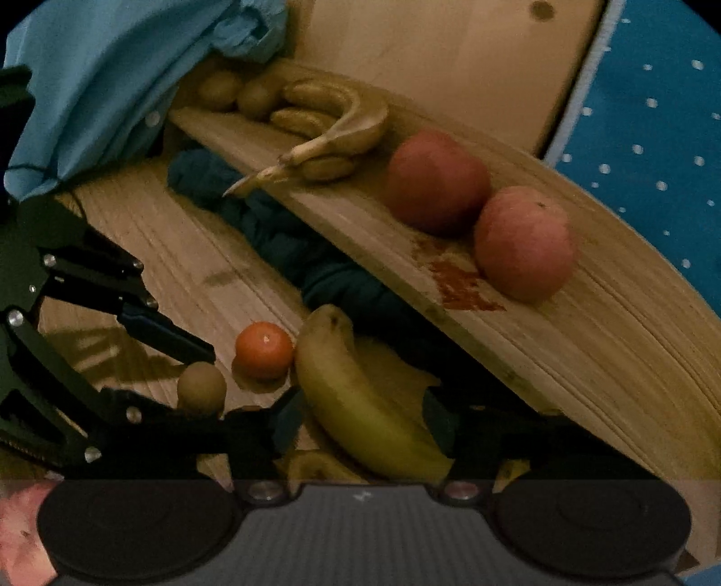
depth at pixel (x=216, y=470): 14.0 centimetres
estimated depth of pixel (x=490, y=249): 17.1 centimetres
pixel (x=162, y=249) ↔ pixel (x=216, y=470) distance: 18.3 centimetres
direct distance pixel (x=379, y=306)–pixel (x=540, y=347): 9.3 centimetres
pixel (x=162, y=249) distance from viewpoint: 23.3 centimetres
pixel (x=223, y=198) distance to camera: 25.3 centimetres
